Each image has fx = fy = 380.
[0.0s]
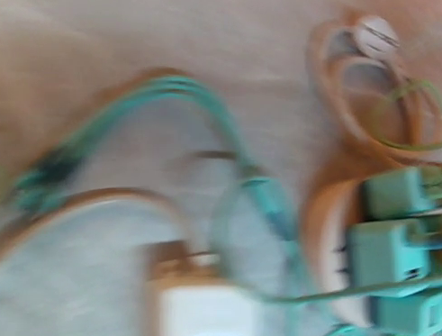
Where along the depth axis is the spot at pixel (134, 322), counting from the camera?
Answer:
18.5 cm.
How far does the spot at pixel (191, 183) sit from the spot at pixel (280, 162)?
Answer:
6.2 cm.
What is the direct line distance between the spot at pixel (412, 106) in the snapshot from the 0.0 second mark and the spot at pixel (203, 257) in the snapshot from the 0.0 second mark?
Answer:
24.6 cm.
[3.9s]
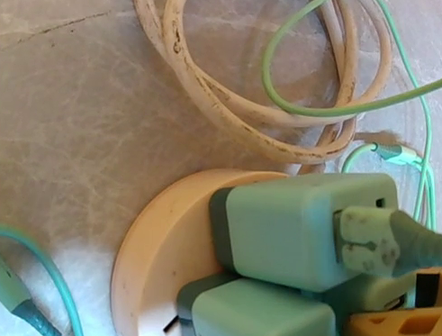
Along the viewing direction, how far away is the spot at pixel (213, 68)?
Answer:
15.2 cm.
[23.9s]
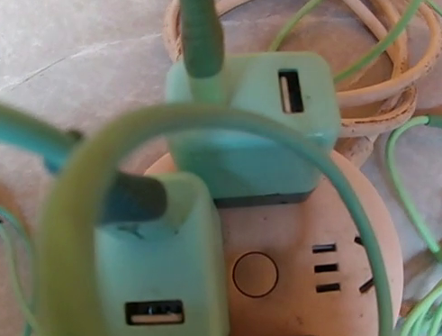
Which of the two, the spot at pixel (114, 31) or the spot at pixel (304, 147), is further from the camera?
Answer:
The spot at pixel (114, 31).
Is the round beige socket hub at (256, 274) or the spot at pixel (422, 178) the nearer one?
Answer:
The round beige socket hub at (256, 274).
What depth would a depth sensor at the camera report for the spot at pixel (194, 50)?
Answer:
6.7 cm.
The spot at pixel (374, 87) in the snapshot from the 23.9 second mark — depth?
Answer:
15.4 cm.
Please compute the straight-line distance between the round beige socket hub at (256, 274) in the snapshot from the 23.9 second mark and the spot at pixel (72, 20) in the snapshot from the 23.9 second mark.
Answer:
17.1 cm.
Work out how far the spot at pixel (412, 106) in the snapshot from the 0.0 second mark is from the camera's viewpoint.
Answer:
31.6 cm.
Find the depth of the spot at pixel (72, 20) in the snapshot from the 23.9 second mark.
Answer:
19.1 cm.
